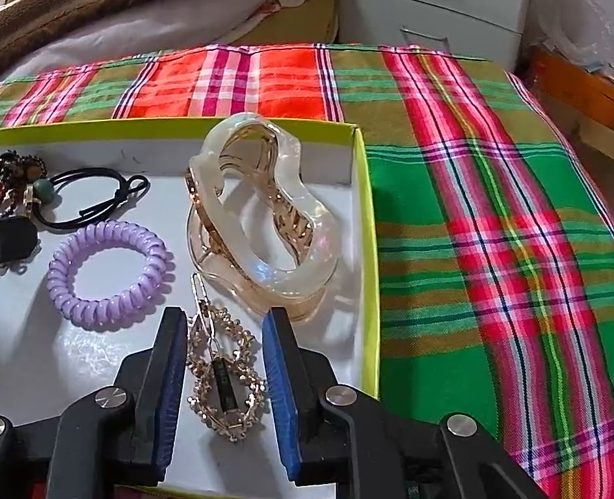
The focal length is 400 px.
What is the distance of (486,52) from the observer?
2.109ft

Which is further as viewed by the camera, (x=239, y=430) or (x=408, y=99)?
(x=408, y=99)

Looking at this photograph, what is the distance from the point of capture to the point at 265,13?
62.5 cm

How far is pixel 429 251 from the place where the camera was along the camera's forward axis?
17.2 cm

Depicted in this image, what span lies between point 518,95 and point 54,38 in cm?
52.0

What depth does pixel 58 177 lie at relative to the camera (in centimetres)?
18.6

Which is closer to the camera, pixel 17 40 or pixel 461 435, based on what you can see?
pixel 461 435

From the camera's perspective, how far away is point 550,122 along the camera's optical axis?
0.241 meters

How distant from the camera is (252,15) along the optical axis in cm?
60.7

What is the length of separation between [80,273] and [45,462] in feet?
0.369

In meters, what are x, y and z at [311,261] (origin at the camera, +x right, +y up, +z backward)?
(0.001, -0.004, -0.124)

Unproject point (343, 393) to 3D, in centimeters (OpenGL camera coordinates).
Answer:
(0.9, -3.1, -8.3)

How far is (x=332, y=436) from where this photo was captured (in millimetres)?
76

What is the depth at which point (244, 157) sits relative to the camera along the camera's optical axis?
6.92 inches

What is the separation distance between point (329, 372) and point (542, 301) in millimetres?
116

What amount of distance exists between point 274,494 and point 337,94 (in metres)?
0.222

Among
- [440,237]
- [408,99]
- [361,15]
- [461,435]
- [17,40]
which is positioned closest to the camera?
[461,435]

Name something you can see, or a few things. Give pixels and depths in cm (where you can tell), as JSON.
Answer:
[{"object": "purple coil tie", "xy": [111, 278]}, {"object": "gold rhinestone hair clip", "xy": [225, 382], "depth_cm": 12.2}, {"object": "plaid cloth", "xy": [485, 207], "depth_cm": 18.7}]
